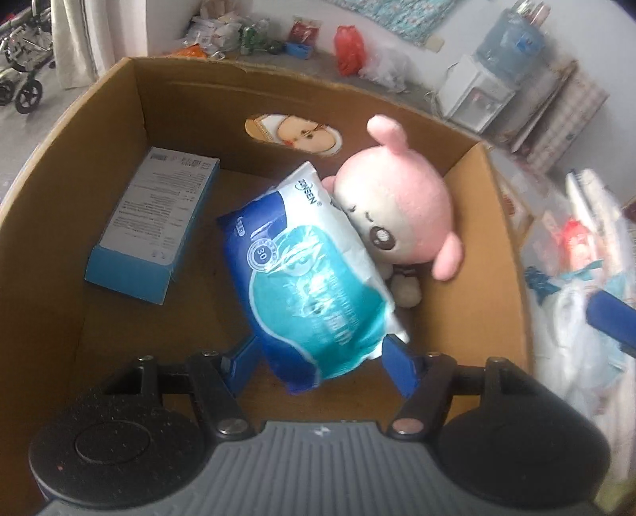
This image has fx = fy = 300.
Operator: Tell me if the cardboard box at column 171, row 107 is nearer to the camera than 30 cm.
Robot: yes
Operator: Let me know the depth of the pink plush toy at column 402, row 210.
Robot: around 18.2 cm
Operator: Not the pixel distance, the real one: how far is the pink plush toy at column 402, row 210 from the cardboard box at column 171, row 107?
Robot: around 19.4 cm
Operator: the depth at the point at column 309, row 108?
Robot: around 19.5 cm
